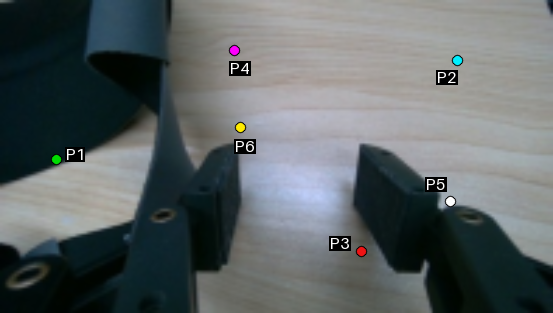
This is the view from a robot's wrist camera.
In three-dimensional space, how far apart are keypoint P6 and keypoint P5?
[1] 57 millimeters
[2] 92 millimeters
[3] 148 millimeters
[2] 92 millimeters
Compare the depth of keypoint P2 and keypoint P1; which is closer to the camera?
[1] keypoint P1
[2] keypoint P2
[1] keypoint P1
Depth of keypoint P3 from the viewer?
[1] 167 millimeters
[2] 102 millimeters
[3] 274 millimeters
[2] 102 millimeters
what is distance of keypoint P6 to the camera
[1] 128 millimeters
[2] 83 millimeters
[1] 128 millimeters
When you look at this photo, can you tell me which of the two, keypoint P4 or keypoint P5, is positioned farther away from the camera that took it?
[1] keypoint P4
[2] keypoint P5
[1] keypoint P4
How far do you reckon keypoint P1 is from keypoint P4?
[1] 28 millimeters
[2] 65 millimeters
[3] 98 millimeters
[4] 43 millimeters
[3] 98 millimeters
